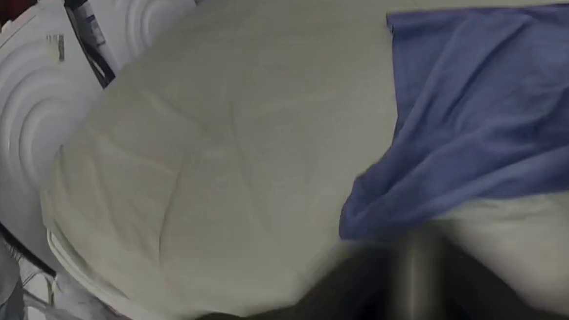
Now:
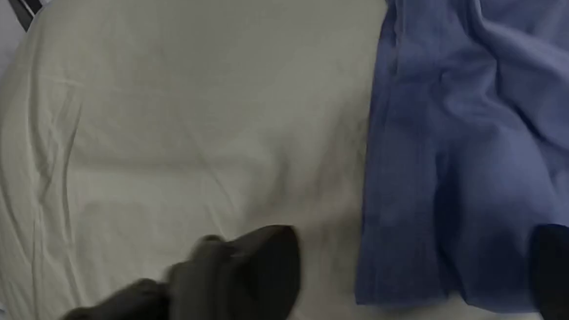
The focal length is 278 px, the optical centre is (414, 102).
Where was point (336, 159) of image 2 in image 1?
[383, 69]
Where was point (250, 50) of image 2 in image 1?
[336, 48]
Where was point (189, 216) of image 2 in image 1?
[321, 94]
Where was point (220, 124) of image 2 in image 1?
[331, 68]
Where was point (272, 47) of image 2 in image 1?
[346, 46]
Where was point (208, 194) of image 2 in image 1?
[331, 86]
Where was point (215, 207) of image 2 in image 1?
[335, 89]
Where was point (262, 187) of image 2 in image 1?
[356, 79]
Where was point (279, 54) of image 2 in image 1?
[350, 47]
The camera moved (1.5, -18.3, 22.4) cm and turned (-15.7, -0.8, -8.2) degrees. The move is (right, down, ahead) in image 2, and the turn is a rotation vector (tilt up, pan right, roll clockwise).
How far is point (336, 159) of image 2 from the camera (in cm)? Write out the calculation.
In image 1: (383, 69)
Lens distortion: small
Corrected for the turn = (383, 69) rotated by (15.7, 0.8, 8.2) degrees = (396, -17)
Shift in y = -17 − 159 = -176 px
Pixels from centre = -17 − 102 = -119 px
Depth = (focal length × move down − pixels from centre × move ahead) / shift = (278 × (-18.3) − (-119) × 22.4) / (-176) = (-5087.4 − (-2665.6)) / (-176) = -2421.8 / (-176) = 13.8 cm
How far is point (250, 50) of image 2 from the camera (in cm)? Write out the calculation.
In image 1: (336, 48)
Lens distortion: too large to triangulate
Depth by eye ≈ 17.2 cm
